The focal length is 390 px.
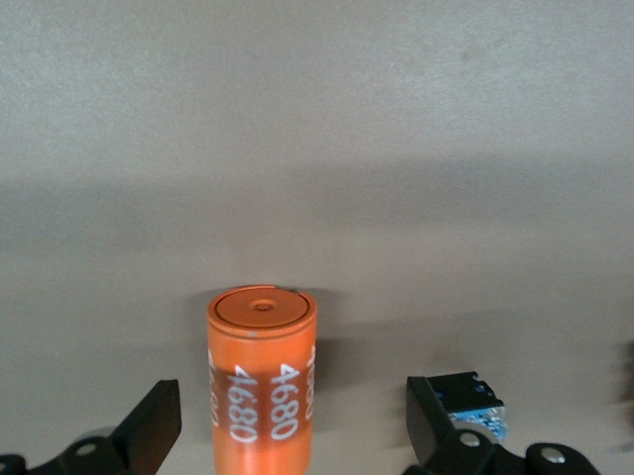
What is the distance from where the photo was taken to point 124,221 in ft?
0.533

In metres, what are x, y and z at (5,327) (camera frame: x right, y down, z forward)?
(-0.139, 0.038, 0.169)

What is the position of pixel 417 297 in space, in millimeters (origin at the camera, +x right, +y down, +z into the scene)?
(48, 27, 188)

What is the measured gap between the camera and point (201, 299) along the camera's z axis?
6.92 inches

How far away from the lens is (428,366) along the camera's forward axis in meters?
0.200

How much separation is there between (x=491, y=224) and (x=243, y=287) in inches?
4.75

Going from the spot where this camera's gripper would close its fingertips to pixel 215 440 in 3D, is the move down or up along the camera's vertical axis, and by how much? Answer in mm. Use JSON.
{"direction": "down", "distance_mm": 22}

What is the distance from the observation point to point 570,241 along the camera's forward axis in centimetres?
19.0

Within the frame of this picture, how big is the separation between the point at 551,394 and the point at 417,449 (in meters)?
0.127

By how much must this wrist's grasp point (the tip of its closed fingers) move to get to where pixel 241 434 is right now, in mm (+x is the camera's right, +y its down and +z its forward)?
(-21, 14, -14)

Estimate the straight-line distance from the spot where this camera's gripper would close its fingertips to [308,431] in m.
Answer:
0.020

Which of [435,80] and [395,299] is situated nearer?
[435,80]

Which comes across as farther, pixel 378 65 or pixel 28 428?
pixel 28 428

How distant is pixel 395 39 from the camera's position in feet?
0.509

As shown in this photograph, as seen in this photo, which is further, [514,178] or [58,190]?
[514,178]

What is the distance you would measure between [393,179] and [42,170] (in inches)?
5.74

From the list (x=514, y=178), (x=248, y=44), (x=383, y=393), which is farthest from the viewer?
(x=383, y=393)

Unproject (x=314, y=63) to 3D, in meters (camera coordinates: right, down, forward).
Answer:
(-0.002, -0.072, 0.154)

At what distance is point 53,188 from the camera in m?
0.156

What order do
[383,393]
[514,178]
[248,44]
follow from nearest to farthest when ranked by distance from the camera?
[248,44], [514,178], [383,393]

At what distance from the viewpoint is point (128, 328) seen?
175 mm

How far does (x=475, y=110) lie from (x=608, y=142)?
0.068 metres

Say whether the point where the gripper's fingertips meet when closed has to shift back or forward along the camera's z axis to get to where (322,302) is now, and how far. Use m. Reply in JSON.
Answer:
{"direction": "forward", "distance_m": 0.019}

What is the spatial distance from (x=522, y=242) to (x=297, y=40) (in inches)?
5.48

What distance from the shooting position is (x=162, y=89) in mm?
150

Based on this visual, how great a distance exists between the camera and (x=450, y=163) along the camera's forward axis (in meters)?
0.172

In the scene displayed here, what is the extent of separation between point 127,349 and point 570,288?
22.2 cm
